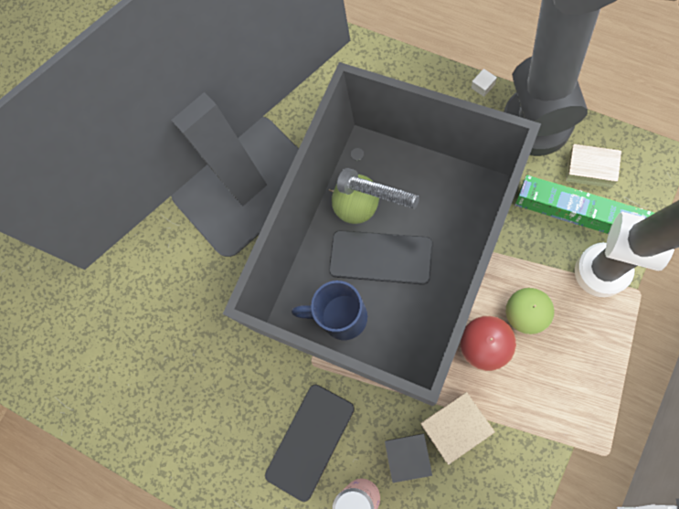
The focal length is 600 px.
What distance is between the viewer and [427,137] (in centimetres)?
96.4

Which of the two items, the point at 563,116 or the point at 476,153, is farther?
the point at 476,153

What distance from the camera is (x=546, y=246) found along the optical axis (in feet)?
3.080

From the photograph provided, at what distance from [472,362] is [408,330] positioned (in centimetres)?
11.4

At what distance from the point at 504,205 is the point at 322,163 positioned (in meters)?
0.295

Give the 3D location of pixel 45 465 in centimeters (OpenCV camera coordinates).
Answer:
(-83.4, 59.9, 170.5)

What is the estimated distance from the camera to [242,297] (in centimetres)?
81.2

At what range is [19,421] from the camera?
1748mm

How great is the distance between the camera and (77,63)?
59.7cm

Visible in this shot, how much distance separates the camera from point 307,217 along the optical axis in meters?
0.963

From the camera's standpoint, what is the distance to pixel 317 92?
41.74 inches

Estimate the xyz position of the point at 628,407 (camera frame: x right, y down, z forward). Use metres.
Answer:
(0.754, 0.398, 1.557)

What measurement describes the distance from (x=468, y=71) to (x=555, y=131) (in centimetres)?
20.5

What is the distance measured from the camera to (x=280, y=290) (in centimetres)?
96.4

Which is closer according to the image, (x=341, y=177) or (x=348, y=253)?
(x=341, y=177)

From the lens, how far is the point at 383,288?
950 mm

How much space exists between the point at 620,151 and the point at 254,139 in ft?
1.961

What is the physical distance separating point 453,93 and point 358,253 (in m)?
0.327

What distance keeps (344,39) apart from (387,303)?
40.8 centimetres

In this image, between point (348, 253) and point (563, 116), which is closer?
point (563, 116)

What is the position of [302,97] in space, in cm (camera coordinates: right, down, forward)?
(-6.6, -27.8, 106.2)
